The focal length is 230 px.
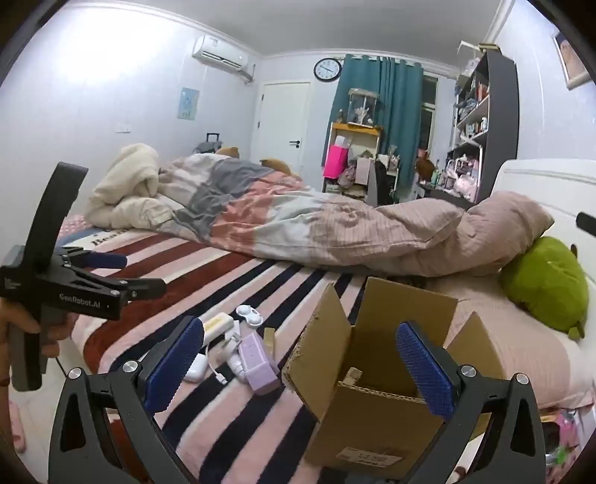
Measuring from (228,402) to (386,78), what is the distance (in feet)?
11.102

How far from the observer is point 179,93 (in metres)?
1.928

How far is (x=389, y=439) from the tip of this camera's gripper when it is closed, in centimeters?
13.7

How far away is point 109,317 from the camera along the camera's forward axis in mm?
115

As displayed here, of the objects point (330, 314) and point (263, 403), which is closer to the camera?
point (330, 314)

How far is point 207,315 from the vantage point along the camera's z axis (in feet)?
1.351

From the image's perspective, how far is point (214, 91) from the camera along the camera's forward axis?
2.346 meters

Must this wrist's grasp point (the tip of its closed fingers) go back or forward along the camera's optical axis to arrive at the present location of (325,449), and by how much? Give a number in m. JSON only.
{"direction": "forward", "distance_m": 0.032}

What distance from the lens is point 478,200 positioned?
3.668 feet

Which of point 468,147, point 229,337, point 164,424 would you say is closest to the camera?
point 164,424

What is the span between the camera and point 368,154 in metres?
2.621

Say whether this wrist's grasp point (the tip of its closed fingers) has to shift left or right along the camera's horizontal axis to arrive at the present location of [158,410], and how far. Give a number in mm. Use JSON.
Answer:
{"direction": "left", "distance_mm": 50}

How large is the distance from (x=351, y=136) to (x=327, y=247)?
259.4 cm

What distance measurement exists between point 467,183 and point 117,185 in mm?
1974

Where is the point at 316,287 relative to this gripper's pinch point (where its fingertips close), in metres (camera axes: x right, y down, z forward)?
(0.048, 0.047, 0.444)

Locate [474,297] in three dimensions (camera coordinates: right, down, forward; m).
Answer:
(0.440, 0.108, 0.436)

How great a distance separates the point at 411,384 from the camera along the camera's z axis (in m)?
0.275

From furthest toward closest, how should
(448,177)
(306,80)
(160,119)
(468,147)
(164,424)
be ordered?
(306,80) > (160,119) > (468,147) > (448,177) > (164,424)

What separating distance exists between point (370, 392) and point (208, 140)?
303.5 centimetres

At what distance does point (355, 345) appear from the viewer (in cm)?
29.1

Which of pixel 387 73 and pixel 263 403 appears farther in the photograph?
pixel 387 73

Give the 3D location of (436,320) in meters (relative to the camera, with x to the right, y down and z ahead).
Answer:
(0.182, 0.087, 0.250)

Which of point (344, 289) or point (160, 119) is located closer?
point (344, 289)

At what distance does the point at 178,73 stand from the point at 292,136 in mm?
1879

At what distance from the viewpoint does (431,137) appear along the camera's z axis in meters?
2.315

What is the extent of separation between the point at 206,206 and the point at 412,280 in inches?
28.76

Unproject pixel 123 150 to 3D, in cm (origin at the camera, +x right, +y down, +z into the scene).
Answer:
(-72.8, -43.5, 68.6)
